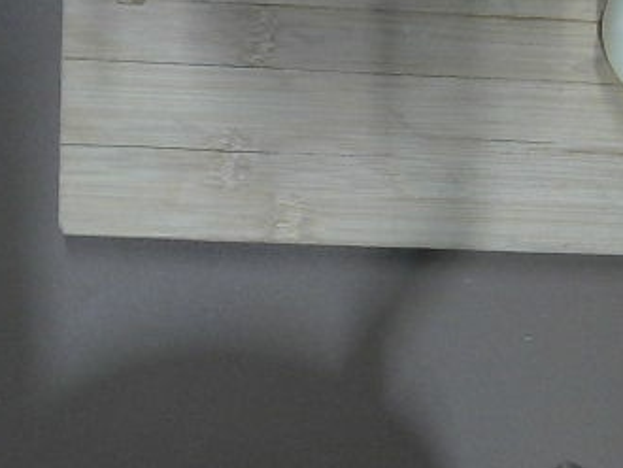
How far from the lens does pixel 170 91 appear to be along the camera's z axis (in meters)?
0.31

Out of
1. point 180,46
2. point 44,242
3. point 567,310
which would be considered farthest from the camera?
point 567,310

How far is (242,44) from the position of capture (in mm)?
310

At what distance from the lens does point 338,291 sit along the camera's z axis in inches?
13.69

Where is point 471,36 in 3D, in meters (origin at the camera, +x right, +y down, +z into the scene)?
(0.058, -0.072, 0.321)

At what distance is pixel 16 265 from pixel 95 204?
0.04m

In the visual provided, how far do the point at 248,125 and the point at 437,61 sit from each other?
0.238ft

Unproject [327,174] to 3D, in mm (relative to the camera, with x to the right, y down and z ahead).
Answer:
(6, -22, 323)

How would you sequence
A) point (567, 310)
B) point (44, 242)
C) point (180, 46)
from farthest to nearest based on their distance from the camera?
point (567, 310)
point (44, 242)
point (180, 46)

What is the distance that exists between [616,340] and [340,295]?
113mm

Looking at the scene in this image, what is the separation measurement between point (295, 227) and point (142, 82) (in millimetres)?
77

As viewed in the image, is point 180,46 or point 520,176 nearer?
point 180,46

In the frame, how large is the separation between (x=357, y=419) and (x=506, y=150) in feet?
0.40

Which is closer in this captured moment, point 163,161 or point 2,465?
point 163,161

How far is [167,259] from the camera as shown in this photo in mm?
336

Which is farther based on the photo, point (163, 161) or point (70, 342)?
point (70, 342)

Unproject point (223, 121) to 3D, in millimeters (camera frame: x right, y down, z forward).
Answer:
(-32, -41, 314)

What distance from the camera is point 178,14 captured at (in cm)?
30.5

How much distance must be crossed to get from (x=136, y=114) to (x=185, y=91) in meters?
0.02

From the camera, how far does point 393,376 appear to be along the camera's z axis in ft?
1.17

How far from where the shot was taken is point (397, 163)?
0.33 m

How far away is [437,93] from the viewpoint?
12.73 inches

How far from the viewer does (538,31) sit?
324mm
